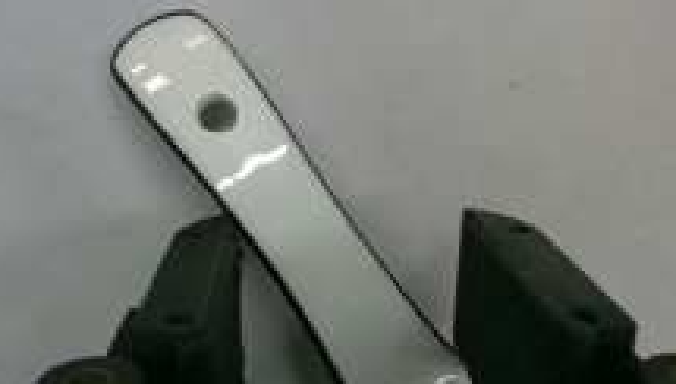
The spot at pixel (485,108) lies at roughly twelve centimetres from the camera.
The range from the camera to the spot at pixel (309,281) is eleven centimetres.
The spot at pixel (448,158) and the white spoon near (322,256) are three centimetres apart.
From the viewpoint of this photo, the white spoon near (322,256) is eleven centimetres away.
